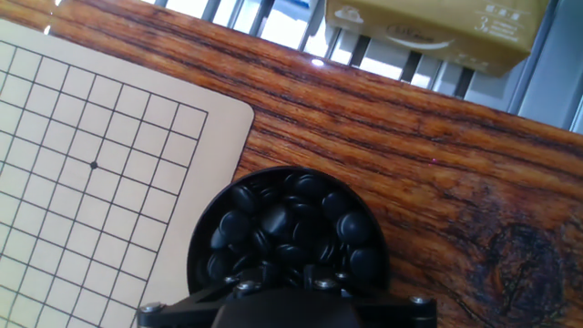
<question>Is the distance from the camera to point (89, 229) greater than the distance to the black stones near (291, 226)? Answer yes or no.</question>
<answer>Yes.</answer>
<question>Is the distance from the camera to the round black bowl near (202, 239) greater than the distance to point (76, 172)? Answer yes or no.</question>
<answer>No.</answer>
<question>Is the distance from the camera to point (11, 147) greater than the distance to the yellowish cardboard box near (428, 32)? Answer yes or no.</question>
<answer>Yes.</answer>
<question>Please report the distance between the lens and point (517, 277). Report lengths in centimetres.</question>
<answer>Maybe 29.3 cm.</answer>
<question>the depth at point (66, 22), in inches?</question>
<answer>Maybe 13.0 in.</answer>
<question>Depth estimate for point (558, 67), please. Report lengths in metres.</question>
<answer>The depth is 0.302 m.</answer>
